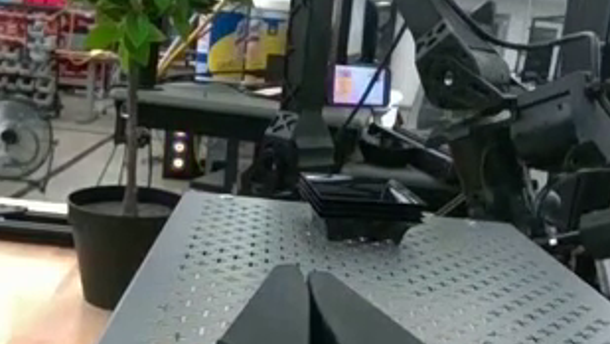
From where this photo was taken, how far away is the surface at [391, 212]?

14.7 inches

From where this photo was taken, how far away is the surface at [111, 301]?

24.2 inches

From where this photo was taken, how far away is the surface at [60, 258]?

27.8 inches

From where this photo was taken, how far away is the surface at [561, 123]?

20.7 inches

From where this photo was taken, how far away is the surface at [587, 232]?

21.4 inches

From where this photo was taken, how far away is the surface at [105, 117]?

187.4 inches

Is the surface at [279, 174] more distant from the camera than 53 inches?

no

